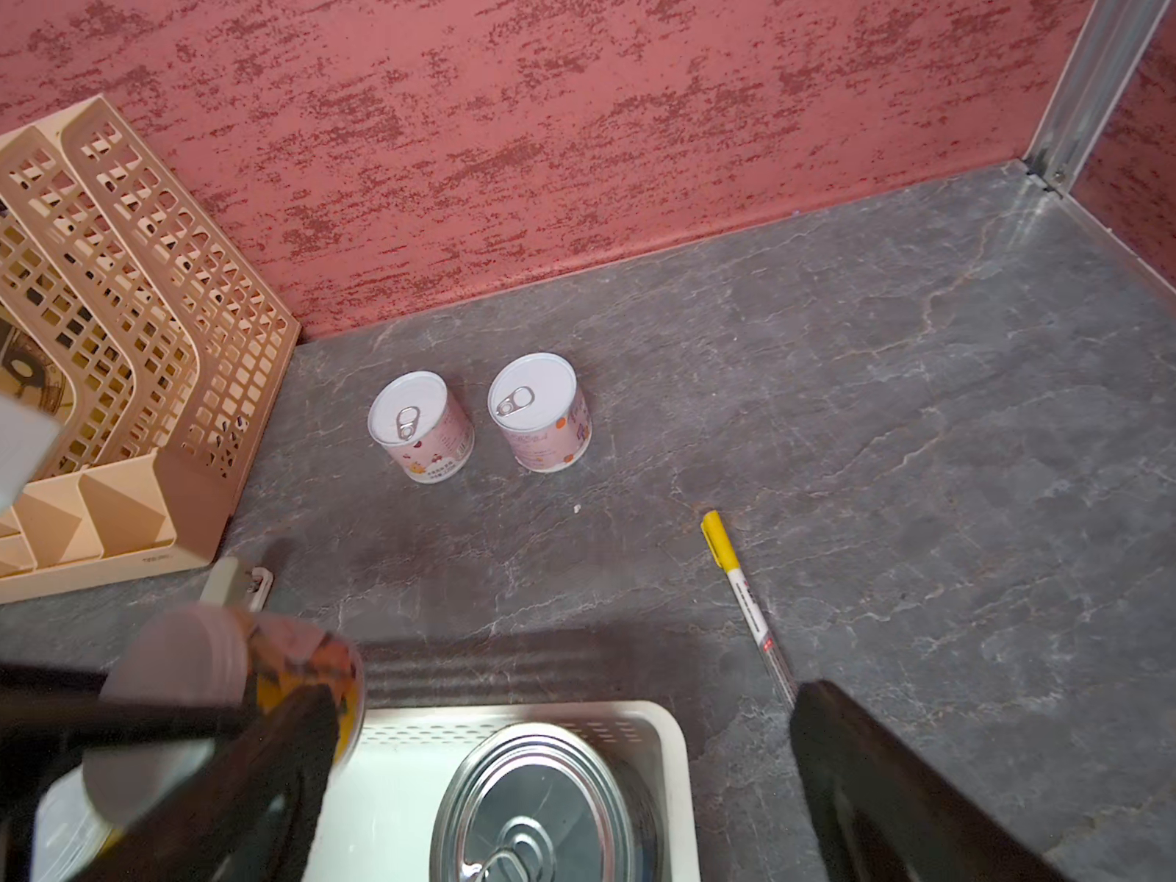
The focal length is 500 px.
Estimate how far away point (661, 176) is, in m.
0.521
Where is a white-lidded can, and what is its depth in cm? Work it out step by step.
Position in the image: (420, 424)
Endpoints: (388, 385), (458, 470)
Span in the image = √((458 − 388)² + (470 − 385)²) = 110 px
Actual span ≈ 9.6 cm
Depth = focal length × actual span / span in the image = 500 × 9.6 / 110 = 43.6 cm
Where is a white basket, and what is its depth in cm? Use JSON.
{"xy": [385, 791], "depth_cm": 32.4}
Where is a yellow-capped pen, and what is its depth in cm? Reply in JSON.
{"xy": [714, 531], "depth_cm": 35.3}
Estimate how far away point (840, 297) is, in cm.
44.7
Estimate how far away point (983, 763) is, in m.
0.258
